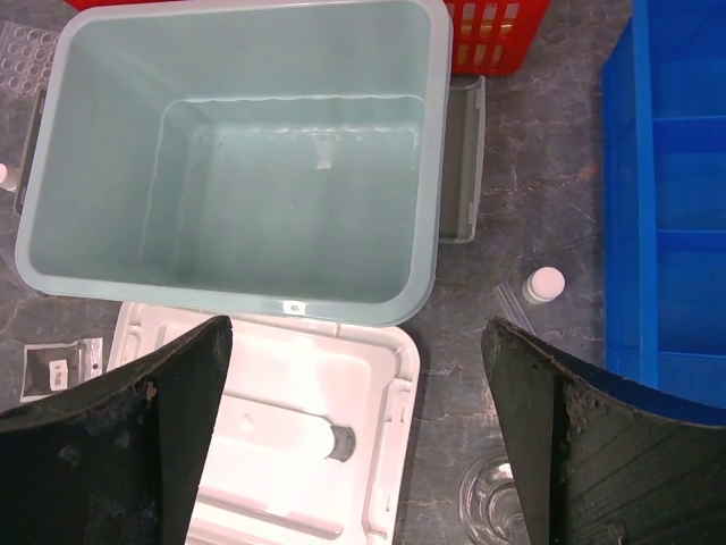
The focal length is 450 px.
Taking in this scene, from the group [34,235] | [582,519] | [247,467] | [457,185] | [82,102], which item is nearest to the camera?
[582,519]

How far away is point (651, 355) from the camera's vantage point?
0.890 ft

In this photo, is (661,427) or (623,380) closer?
(661,427)

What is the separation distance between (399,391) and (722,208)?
29.6 centimetres

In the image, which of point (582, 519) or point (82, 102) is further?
point (82, 102)

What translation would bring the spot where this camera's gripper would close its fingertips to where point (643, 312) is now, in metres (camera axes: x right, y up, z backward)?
(0.179, -0.007, -0.127)

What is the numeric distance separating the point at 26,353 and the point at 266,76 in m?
0.384

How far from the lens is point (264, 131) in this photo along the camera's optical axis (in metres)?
0.442

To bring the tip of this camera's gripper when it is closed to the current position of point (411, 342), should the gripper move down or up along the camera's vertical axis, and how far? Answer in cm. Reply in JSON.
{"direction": "down", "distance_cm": 3.9}

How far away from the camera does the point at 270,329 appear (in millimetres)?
408

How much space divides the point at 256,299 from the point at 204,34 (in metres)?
0.211

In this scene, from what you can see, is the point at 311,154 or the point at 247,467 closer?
the point at 247,467

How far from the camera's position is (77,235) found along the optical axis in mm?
341

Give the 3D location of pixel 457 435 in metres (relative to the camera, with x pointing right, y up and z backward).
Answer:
(0.080, -0.134, -0.368)

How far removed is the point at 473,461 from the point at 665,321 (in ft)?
0.614

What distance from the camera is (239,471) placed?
39.7 centimetres

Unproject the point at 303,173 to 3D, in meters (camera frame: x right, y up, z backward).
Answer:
(-0.056, 0.097, -0.428)

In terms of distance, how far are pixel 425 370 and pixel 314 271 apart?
13.3 cm

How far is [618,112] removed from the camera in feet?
1.124

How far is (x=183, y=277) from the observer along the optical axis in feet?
1.422

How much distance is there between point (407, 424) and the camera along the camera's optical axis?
0.367 metres

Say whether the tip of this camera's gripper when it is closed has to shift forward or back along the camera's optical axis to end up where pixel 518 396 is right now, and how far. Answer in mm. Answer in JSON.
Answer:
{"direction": "back", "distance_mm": 32}

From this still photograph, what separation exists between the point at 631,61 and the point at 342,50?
0.207 m

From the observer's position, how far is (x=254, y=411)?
1.322 ft

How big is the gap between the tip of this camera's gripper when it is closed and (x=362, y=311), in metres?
0.102

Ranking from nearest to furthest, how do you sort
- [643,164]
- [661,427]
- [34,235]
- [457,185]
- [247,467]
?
[661,427], [457,185], [643,164], [34,235], [247,467]

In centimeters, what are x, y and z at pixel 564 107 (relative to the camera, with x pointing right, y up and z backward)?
(18.0, 14.7, -39.0)
